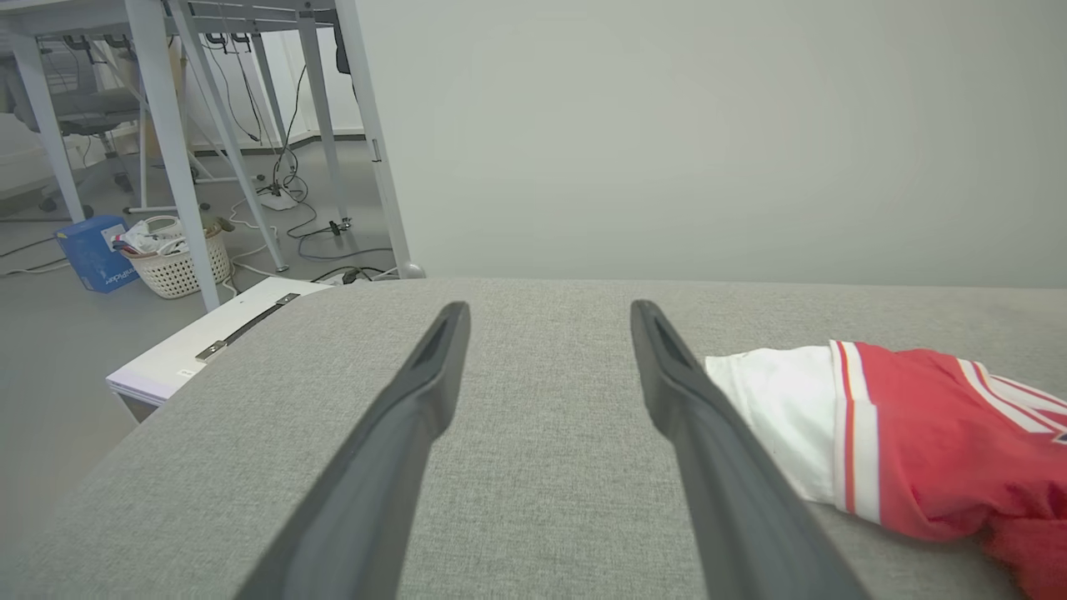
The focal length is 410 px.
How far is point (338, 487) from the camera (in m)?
0.058
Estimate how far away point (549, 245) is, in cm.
64.7
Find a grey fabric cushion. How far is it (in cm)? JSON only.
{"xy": [533, 467], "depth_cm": 22.2}
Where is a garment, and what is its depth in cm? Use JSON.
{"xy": [926, 433], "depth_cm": 18.0}
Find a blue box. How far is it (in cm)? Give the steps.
Location: (92, 255)
Opposite edges: (86, 219), (115, 290)
Apparent size = √((115 − 86)² + (290 − 219)²) = 77 px
Physical size ≈ 21.8 cm
Distance from the camera = focal length × physical size ÷ apparent size = 410 × 21.8 ÷ 77 = 116.1 cm
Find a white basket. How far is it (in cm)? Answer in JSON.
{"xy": [179, 262], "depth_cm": 107.9}
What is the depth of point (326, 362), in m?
0.316
